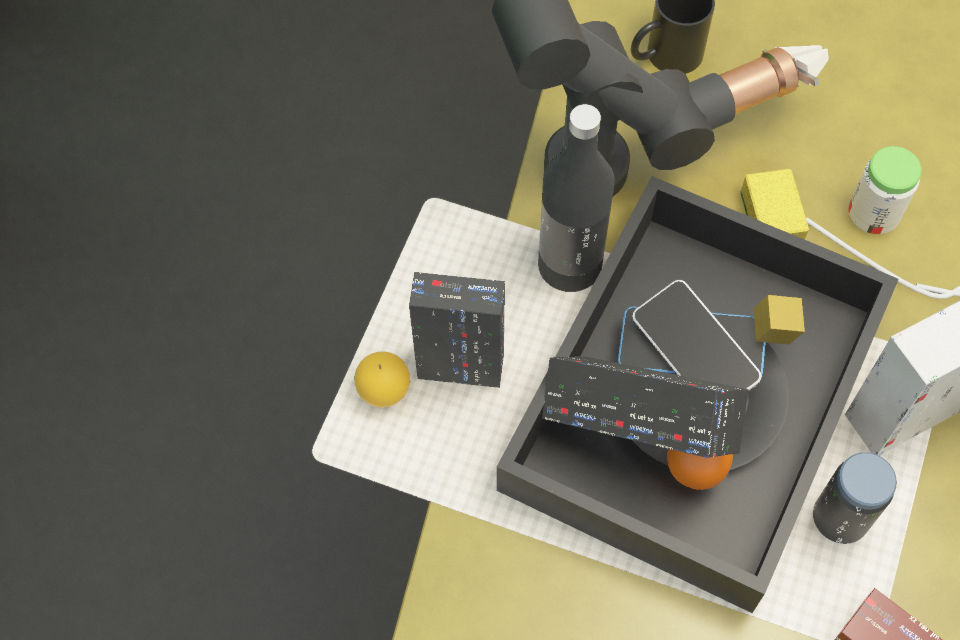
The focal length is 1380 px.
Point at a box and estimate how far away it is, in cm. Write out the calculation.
Pixel: (458, 328)
Endpoints: (411, 325), (503, 334)
Apparent size = sqrt((503 - 411)^2 + (334 - 325)^2) = 92 px
True size ≈ 9.7 cm
Distance from the camera = focal length * true size / apparent size = 1380 * 9.7 / 92 = 145.5 cm
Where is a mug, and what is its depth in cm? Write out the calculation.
Pixel: (674, 36)
Endpoints: (644, 26), (706, 39)
Apparent size = sqrt((706 - 644)^2 + (39 - 26)^2) = 63 px
True size ≈ 8.1 cm
Distance from the camera = focal length * true size / apparent size = 1380 * 8.1 / 63 = 177.4 cm
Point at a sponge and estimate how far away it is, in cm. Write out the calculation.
Pixel: (775, 201)
Endpoints: (746, 214), (799, 199)
Apparent size = sqrt((799 - 746)^2 + (214 - 199)^2) = 55 px
True size ≈ 6.4 cm
Distance from the camera = focal length * true size / apparent size = 1380 * 6.4 / 55 = 160.6 cm
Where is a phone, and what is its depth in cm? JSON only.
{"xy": [694, 338], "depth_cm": 152.0}
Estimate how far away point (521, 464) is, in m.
1.51
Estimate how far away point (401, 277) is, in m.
1.63
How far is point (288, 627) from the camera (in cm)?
224.2
